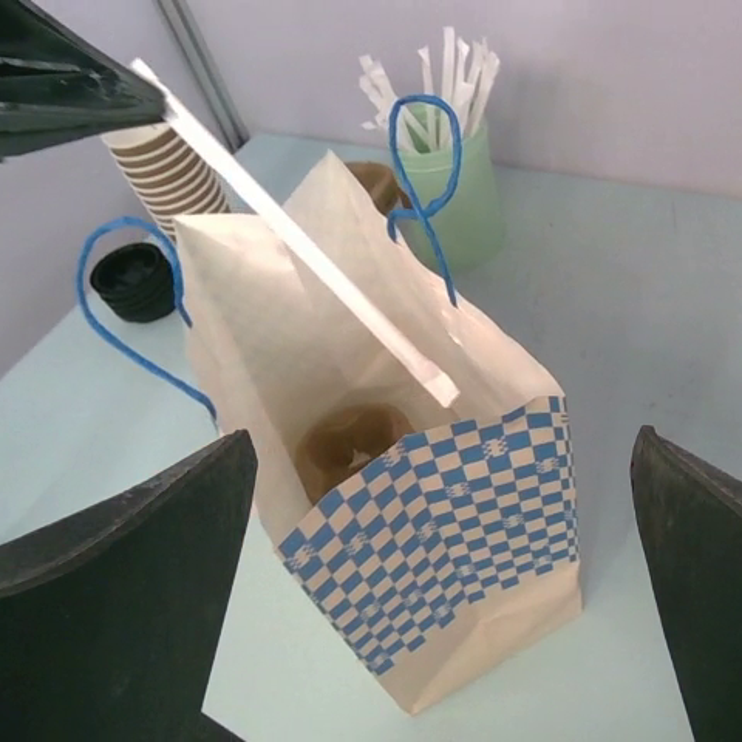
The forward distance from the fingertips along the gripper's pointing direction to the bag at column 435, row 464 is 8.4 cm.
